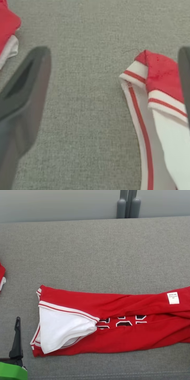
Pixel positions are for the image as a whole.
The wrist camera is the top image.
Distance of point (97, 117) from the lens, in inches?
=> ~10.0in.
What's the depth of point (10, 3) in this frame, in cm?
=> ~38.3cm.
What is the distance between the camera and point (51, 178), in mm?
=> ~219mm.
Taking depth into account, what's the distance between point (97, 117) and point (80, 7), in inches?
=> ~6.9in.
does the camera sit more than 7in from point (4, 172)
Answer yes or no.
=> No.
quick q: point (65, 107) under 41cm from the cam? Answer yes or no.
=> Yes.
